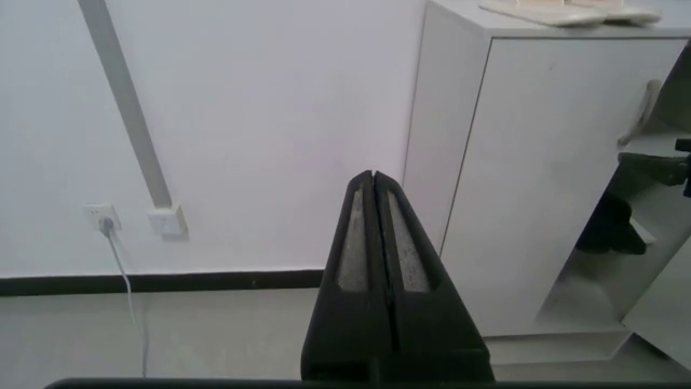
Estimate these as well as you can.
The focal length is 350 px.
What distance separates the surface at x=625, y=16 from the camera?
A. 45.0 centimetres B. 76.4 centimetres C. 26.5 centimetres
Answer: A. 45.0 centimetres
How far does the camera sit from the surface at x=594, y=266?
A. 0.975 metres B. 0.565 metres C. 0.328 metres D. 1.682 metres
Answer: A. 0.975 metres
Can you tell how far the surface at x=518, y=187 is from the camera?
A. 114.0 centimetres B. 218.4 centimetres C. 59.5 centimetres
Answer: C. 59.5 centimetres
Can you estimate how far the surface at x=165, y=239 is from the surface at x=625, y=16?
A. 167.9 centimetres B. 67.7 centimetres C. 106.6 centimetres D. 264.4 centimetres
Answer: C. 106.6 centimetres
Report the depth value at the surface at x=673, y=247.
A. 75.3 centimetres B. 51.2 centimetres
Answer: A. 75.3 centimetres
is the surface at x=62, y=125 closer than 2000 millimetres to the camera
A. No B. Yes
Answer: B. Yes
